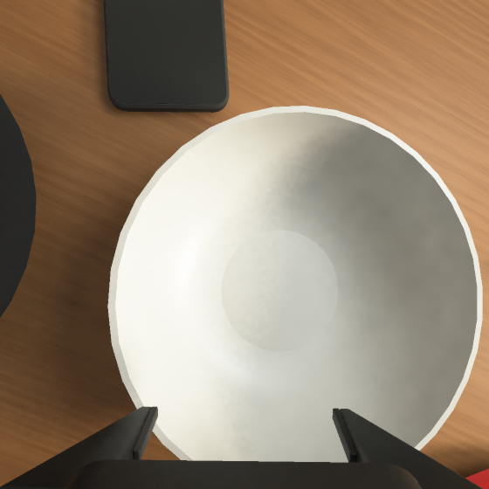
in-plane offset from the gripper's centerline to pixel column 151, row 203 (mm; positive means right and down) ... [-43, -80]
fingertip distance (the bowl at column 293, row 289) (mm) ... 91
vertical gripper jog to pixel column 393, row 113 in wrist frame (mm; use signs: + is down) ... -136
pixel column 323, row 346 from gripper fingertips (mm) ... 90
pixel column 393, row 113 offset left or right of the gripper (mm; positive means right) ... +98
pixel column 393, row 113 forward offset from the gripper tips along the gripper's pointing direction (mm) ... 123
